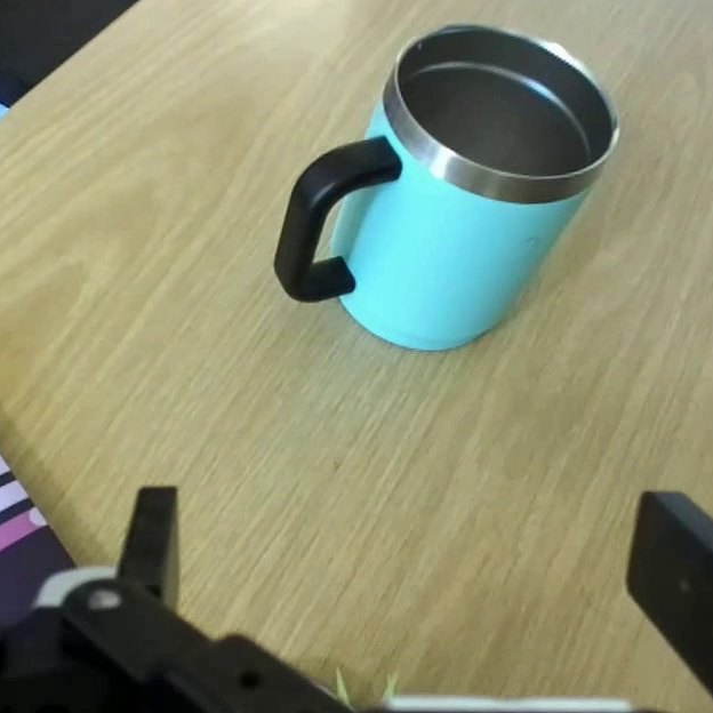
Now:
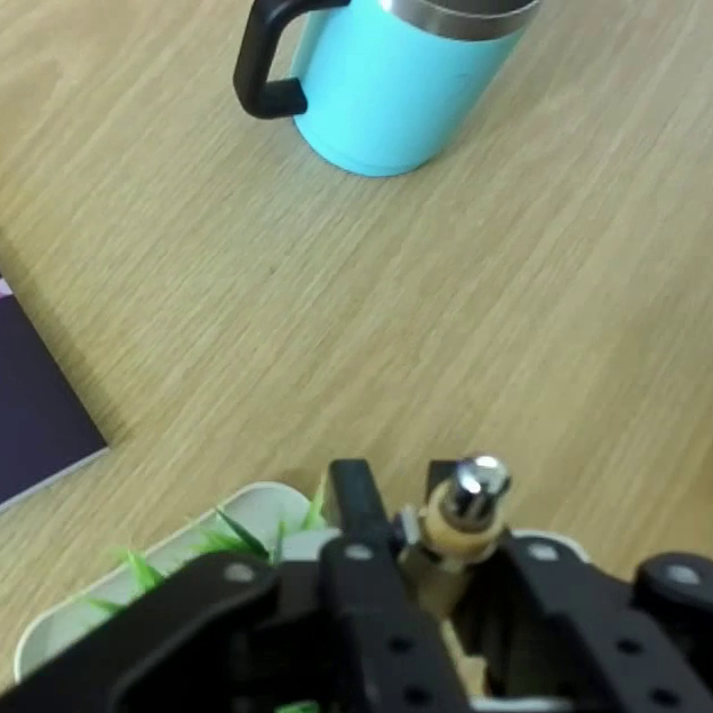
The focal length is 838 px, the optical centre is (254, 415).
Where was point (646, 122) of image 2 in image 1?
[712, 265]
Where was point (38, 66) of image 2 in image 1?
[62, 271]
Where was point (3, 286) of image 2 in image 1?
[37, 516]
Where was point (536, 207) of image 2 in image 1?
[615, 366]
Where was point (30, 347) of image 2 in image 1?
hidden
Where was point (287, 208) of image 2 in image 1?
[344, 394]
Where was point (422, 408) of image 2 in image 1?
[533, 612]
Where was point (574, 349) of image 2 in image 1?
hidden
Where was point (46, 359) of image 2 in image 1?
hidden
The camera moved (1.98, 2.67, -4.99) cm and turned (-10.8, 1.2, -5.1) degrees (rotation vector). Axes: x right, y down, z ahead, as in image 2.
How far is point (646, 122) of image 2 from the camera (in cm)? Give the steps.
In image 1: (712, 265)
Lens distortion: small
With the camera's turn undone = (712, 265) rotated by (10.8, -1.2, 5.1) degrees = (730, 141)
Parallax in x = 730 − 646 = 84 px
Pixels from centre = 730 − 254 = 476 px
Depth = (focal length × move right − pixels from centre × move ahead) / parallax = (838 × 1.98 − 476 × (-4.99)) / 84 = (1659.24 − (-2375.24)) / 84 = 4034.48 / 84 = 48.0 cm
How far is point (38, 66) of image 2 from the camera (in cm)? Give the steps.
In image 1: (62, 271)
Lens distortion: small
With the camera's turn undone = (62, 271) rotated by (10.8, -1.2, 5.1) degrees = (54, 81)
Parallax in x = 54 − 38 = 16 px
Pixels from centre = 54 − 254 = -200 px
Depth = (focal length × move right − pixels from centre × move ahead) / parallax = (838 × 1.98 − (-200) × (-4.99)) / 16 = (1659.24 − 998) / 16 = 661.24 / 16 = 41.3 cm
